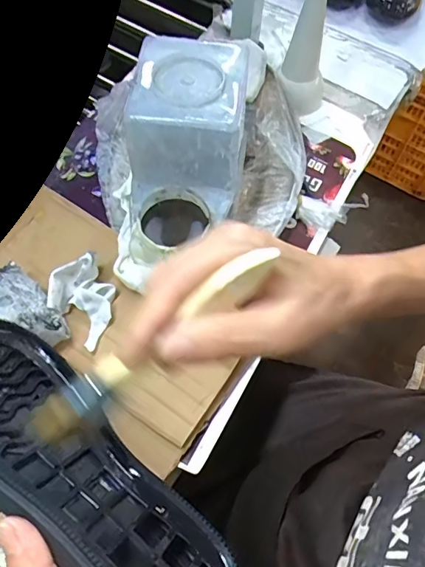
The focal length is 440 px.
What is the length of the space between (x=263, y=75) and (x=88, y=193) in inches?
9.96

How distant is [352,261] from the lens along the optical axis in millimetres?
249

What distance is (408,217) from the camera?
1.44 m

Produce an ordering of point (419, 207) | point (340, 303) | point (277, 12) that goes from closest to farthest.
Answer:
point (340, 303), point (277, 12), point (419, 207)

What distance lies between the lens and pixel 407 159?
1.45 metres

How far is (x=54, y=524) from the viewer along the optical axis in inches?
8.12

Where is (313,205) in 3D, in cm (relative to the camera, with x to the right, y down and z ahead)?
(10.8, -8.3, 47.4)

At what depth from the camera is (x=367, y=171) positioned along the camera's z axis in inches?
61.34

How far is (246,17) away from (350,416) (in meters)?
0.50

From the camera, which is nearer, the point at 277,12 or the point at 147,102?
the point at 147,102

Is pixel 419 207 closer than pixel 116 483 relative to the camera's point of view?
No

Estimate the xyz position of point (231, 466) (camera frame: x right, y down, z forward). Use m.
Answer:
(0.022, 0.217, 0.525)

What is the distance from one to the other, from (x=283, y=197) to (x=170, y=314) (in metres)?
0.30

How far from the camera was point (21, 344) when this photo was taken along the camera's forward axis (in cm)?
31.1

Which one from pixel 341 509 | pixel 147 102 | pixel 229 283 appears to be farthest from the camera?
pixel 147 102

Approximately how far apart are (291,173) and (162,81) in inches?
6.64

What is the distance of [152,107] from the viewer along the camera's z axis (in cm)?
36.8

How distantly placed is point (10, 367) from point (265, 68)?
0.44m

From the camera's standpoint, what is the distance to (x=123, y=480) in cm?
25.3

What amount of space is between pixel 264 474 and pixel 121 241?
0.864 feet

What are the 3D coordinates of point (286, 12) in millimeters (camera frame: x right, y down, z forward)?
(109, -400, 653)

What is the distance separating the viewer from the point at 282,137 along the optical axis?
0.50 metres

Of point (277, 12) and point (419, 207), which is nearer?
point (277, 12)
